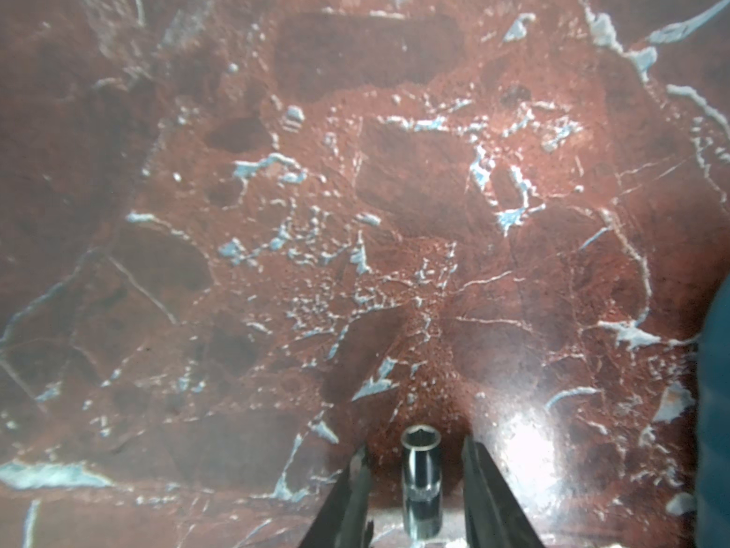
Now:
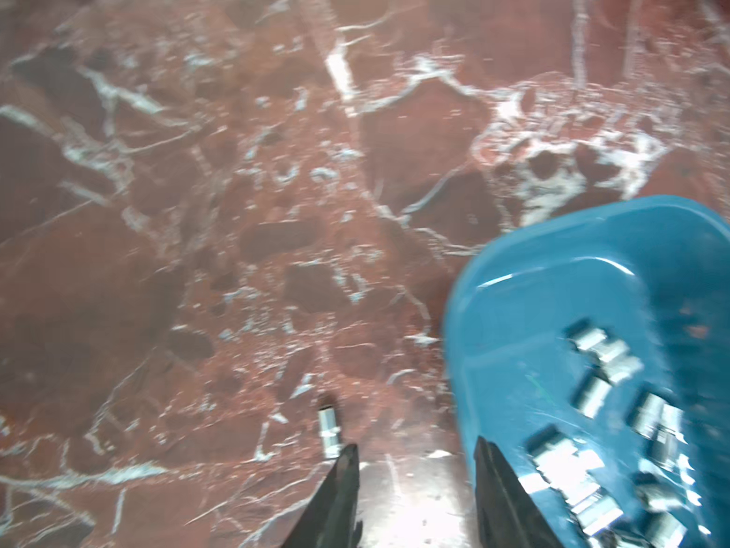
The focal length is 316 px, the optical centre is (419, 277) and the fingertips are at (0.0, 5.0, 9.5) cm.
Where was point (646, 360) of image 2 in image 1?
out of view
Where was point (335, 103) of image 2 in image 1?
out of view
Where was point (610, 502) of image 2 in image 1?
out of view
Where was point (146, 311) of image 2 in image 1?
[74, 170]
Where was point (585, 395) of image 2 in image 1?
out of view
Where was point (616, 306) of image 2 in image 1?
out of view
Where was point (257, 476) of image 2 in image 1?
[276, 525]
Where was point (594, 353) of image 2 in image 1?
out of view
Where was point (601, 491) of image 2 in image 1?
out of view
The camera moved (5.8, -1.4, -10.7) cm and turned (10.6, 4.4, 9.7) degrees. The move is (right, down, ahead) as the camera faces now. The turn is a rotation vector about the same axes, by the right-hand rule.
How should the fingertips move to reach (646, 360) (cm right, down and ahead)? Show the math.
Match in image 1: out of view, so can't triangulate
Estimated depth ≈ 21.4 cm
Right of the camera ≈ 15.4 cm
Down from the camera ≈ 5.3 cm
Offset = (right, down, depth) − fingertips = (15.4, 5.3, 21.4) − (0.0, 5.0, 9.5) = (15.4, 0.3, 11.9) cm
Between the fingers? no
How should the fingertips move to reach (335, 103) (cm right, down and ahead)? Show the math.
Match in image 1: out of view, so can't triangulate
Estimated depth ≈ 21.6 cm
Right of the camera ≈ -5.7 cm
Down from the camera ≈ -11.2 cm
Offset = (right, down, depth) − fingertips = (-5.7, -11.2, 21.6) − (0.0, 5.0, 9.5) = (-5.7, -16.2, 12.1) cm
Between the fingers? no
